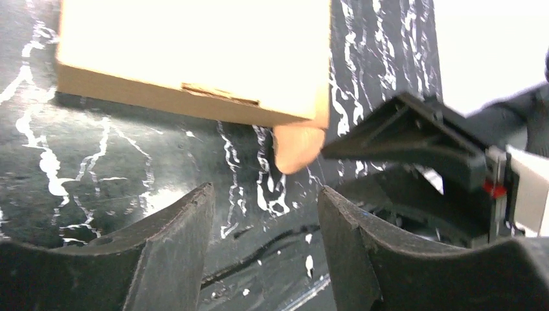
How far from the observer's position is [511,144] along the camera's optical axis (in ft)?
0.61

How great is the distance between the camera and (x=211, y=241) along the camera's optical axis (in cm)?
24.7

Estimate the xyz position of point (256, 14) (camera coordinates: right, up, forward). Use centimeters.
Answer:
(-1.0, 10.6, 20.5)

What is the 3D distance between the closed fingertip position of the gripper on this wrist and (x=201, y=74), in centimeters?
8.6

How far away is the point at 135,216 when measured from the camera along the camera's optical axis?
8.19 inches

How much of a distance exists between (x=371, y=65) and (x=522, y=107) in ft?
0.82

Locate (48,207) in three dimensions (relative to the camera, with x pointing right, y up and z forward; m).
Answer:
(-0.140, -0.031, 0.176)

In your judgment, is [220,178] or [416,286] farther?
[220,178]

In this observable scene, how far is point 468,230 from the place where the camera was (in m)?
0.20

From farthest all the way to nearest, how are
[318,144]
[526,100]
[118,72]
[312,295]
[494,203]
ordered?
[312,295], [318,144], [526,100], [494,203], [118,72]

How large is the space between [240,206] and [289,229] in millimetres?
76

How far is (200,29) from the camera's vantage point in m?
0.18

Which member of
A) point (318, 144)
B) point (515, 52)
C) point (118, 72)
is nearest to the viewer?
point (118, 72)

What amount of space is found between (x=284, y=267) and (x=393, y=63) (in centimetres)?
37.3

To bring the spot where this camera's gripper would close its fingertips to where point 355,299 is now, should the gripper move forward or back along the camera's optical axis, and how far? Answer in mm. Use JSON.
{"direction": "back", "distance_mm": 62}

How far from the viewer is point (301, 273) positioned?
0.32 metres

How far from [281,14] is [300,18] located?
0.02m

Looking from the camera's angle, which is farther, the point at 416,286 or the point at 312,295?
the point at 312,295

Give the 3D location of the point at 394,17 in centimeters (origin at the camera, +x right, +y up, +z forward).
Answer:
(21.4, 24.1, 47.4)

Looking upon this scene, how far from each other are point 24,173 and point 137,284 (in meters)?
0.16

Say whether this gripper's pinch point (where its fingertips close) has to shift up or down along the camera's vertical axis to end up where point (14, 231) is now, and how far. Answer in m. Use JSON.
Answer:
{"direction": "down", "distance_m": 0.026}

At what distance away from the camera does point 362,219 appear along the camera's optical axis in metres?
0.10

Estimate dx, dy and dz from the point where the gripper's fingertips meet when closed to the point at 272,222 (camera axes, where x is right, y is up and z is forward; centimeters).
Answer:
(0.6, -5.0, 14.7)

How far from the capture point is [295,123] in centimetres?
25.5

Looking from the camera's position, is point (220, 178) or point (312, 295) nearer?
point (220, 178)

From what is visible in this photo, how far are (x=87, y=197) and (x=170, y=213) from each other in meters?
0.12

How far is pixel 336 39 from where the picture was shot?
1.216ft
